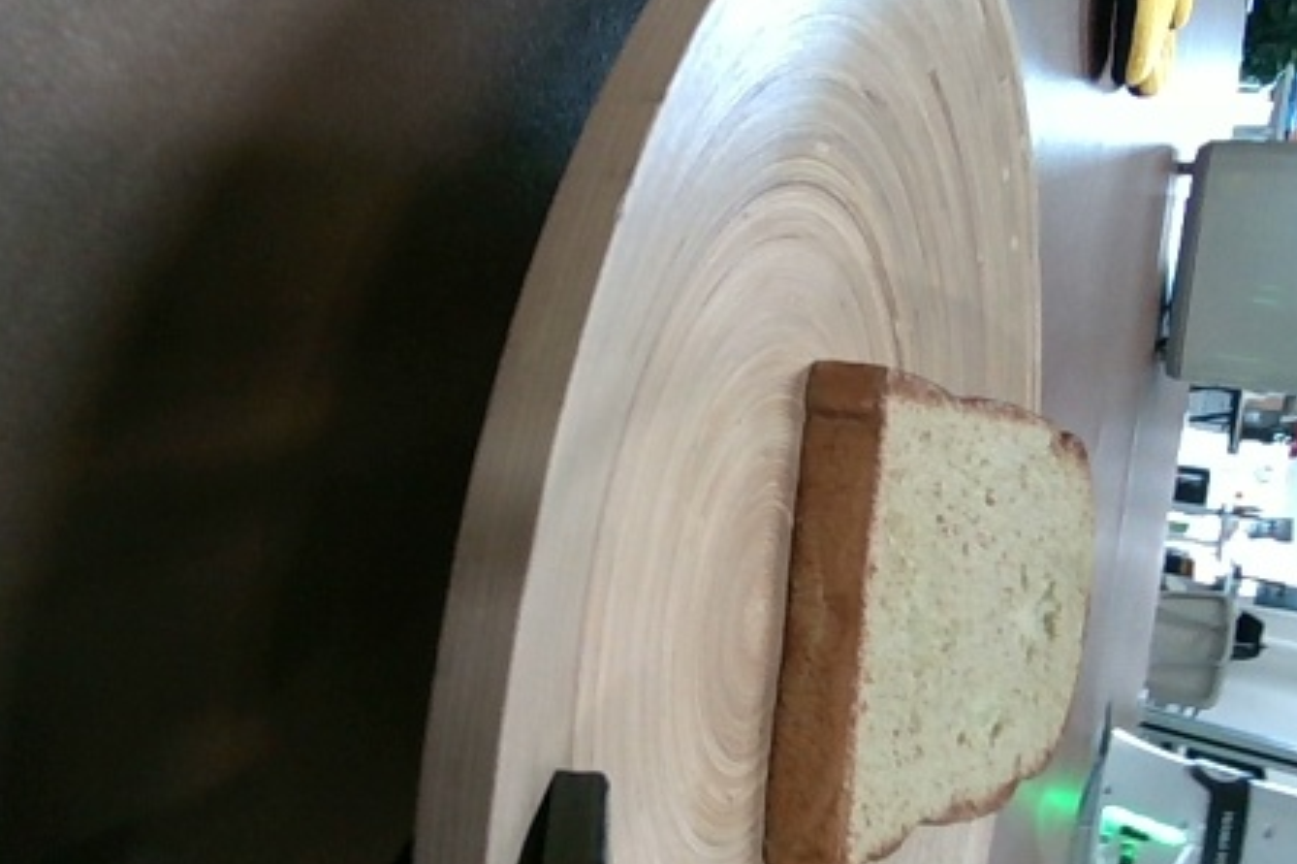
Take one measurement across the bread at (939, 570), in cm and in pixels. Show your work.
Physical span ≈ 10.2 cm
Edge pixels: (914, 828), (956, 400)
Span in pixels = √((956 − 914)² + (828 − 400)²) = 430 px
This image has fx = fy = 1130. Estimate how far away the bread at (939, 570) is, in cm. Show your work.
Distance from the camera = focal length × physical span / span in pixels = 1130 × 10.2 / 430 = 26.8 cm
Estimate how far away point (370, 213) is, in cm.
14.7
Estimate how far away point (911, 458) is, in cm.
25.3
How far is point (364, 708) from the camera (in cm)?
16.0
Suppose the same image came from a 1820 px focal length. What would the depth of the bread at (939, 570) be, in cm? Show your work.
Distance from the camera = focal length × physical span / span in pixels = 1820 × 10.2 / 430 = 43.2 cm
